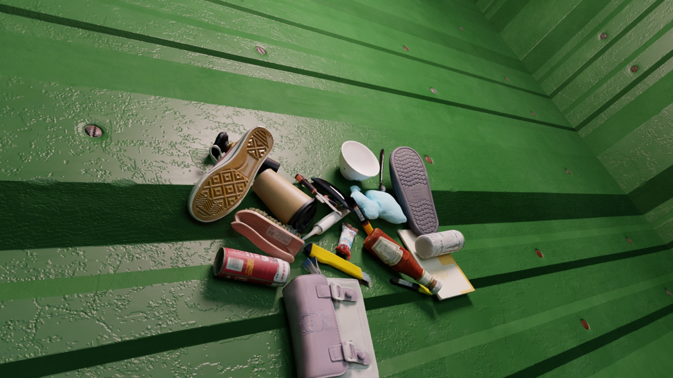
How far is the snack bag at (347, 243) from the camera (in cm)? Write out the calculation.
Opposite edges: (350, 224), (341, 257)
Physical span parallel to the image plane: about 7.6 cm
Span in the image = sqrt((350 - 341)^2 + (257 - 224)^2) = 34 px
Focal length: about 480 px
Distance = focal length * physical span / span in the image = 480 * 7.6 / 34 = 107.3 cm
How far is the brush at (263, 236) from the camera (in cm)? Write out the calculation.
Opposite edges: (234, 214), (297, 253)
Physical span parallel to the image plane: about 14.6 cm
Span in the image = sqrt((297 - 234)^2 + (253 - 214)^2) = 74 px
Distance = focal length * physical span / span in the image = 480 * 14.6 / 74 = 94.7 cm
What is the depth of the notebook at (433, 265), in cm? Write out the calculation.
Opposite edges: (407, 229), (453, 297)
Physical span parallel to the image plane: about 21.1 cm
Span in the image = sqrt((453 - 407)^2 + (297 - 229)^2) = 82 px
Distance = focal length * physical span / span in the image = 480 * 21.1 / 82 = 123.5 cm
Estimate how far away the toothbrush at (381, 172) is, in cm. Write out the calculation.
Opposite edges: (381, 148), (382, 191)
Physical span parallel to the image plane: about 12.2 cm
Span in the image = sqrt((382 - 381)^2 + (191 - 148)^2) = 43 px
Distance = focal length * physical span / span in the image = 480 * 12.2 / 43 = 136.2 cm
